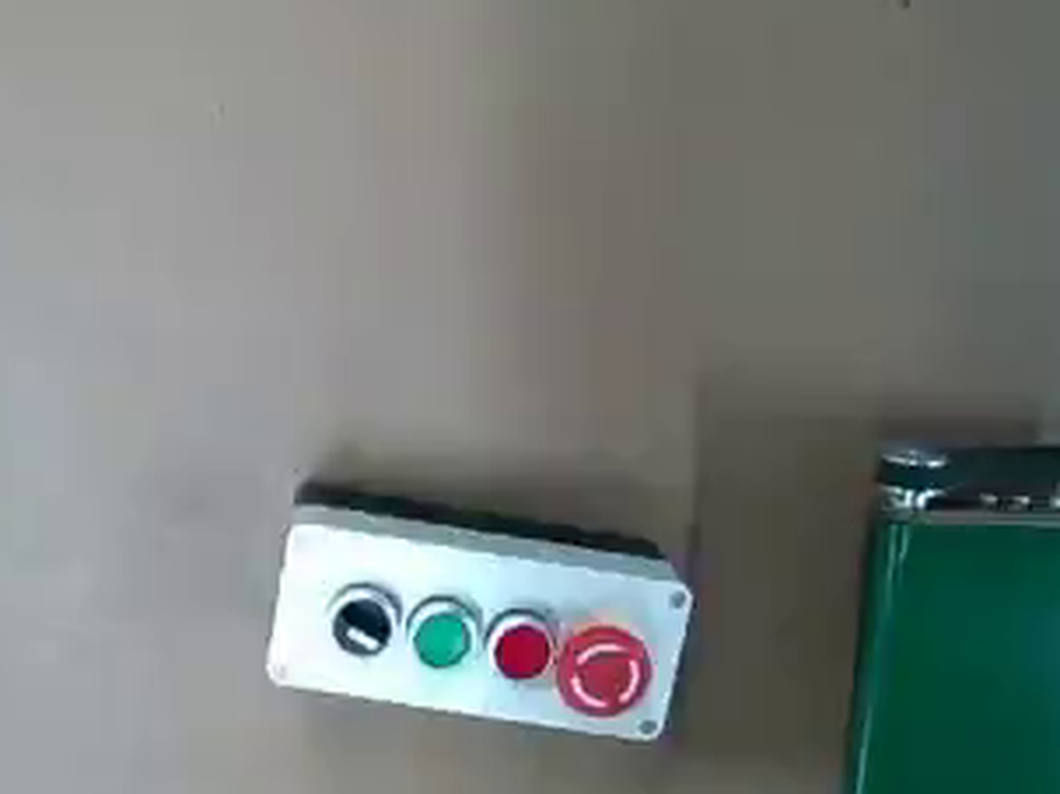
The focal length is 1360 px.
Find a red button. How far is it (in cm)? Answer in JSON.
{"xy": [603, 662], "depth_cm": 55.0}
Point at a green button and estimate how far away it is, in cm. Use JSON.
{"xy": [439, 631], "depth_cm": 55.5}
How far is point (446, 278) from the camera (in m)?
0.605
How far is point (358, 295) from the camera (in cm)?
60.6
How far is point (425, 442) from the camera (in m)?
0.619
